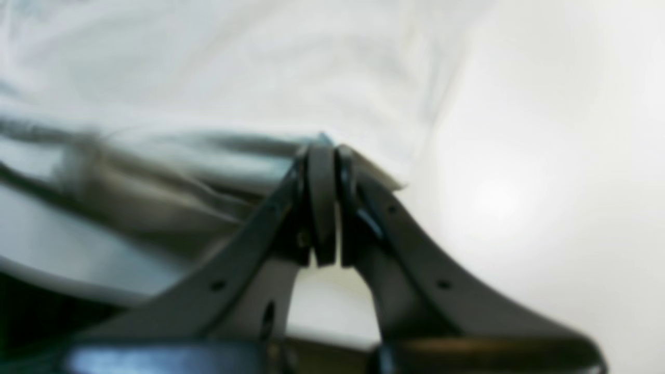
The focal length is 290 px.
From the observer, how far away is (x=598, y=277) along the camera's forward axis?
0.21 meters

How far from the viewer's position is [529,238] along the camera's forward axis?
8.50 inches

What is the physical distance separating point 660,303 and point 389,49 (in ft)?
0.95

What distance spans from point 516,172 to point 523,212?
0.03 m

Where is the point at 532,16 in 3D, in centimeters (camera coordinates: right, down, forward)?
(16.3, -14.1, 23.1)

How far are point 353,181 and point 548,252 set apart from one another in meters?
0.20

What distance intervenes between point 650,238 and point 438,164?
17.6 centimetres

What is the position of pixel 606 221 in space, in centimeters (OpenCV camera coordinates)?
(21.2, 2.6, 21.9)

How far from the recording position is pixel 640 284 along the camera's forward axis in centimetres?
21.4

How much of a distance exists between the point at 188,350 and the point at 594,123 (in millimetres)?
304

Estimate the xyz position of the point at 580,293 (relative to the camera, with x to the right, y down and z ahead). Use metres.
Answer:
(0.186, 0.080, 0.212)

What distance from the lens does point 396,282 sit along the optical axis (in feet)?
0.22

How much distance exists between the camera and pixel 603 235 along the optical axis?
217 millimetres

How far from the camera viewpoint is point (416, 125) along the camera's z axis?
0.737 ft

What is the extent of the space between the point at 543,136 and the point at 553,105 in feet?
0.09

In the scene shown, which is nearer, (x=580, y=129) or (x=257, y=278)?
(x=257, y=278)

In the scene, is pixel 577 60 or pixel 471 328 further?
pixel 577 60

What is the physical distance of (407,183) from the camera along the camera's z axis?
0.22 meters

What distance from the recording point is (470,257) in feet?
0.70

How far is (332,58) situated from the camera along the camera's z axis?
0.723 feet
